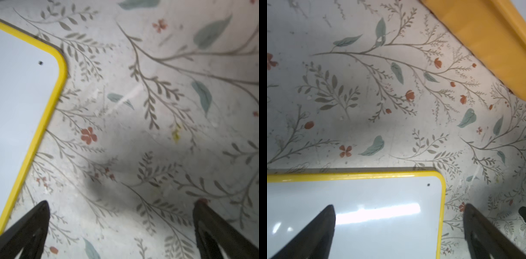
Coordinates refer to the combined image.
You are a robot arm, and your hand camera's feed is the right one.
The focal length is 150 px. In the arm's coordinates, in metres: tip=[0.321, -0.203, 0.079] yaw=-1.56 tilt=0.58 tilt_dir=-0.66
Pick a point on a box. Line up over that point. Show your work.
Box: pixel (505, 55)
Where the gripper would land: (375, 179)
Error right in the image ≈ 0.132 m
Error up in the image ≈ 0.123 m
Image right, in the arm's axes = (cos(yaw), sin(yaw)) = (cos(-1.56), sin(-1.56)) = (0.011, -1.000)
Image up, in the arm's axes = (-sin(yaw), cos(yaw)) = (1.000, 0.011)
Move = error right * image right + error up * image up = 0.132 * (0.011, -1.000) + 0.123 * (1.000, 0.011) = (0.124, -0.131) m
Goal = tip + move = (0.321, -0.203) + (0.124, -0.131) = (0.445, -0.334) m
Length of the move = sqrt(0.124^2 + (-0.131)^2) = 0.180 m
Lined up before the move (within 0.02 m)? 0.180 >= 0.02, so no
